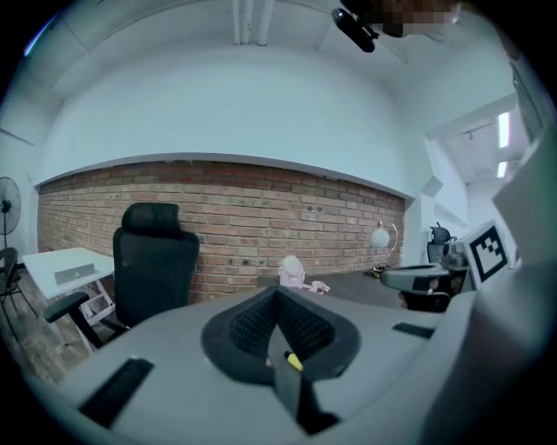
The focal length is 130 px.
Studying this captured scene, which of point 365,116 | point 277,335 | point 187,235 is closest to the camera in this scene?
point 277,335

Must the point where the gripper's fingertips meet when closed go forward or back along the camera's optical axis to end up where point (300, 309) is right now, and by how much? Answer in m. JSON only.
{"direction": "back", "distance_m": 0.034}

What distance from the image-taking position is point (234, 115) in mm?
596

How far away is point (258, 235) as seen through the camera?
75.2 cm

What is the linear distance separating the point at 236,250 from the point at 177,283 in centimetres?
34.7

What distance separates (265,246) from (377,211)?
37.61 inches

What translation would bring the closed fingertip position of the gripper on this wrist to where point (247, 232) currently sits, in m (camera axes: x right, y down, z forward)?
(-0.180, 0.006, 0.629)

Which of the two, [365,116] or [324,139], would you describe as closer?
[324,139]

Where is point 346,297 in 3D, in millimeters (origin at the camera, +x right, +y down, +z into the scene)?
(324, 355, 525)

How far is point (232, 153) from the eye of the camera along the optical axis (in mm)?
597

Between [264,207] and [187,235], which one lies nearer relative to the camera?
[187,235]

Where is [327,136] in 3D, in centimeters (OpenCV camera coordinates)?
(31.2, -53.4, 70.8)

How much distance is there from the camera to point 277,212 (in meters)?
0.78

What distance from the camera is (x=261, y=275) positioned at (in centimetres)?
74.7

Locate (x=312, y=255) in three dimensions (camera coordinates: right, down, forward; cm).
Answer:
(22.1, 21.3, 81.7)

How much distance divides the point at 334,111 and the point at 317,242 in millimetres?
940

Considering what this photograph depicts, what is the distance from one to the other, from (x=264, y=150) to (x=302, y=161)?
21.2 centimetres

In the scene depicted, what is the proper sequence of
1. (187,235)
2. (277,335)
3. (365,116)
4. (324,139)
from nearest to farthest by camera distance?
(277,335)
(187,235)
(324,139)
(365,116)

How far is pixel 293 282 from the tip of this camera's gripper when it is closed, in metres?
0.55

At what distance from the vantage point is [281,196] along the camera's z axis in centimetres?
78.5

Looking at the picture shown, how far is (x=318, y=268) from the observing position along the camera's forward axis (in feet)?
2.71

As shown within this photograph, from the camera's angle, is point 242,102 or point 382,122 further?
point 382,122

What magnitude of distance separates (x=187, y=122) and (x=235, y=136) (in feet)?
1.01

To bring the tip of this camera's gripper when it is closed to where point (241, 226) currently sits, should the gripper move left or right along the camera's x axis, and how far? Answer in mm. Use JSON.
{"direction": "left", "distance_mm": 214}

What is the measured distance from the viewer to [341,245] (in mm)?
864

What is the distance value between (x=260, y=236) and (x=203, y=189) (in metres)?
0.44

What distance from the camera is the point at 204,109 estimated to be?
0.56 metres
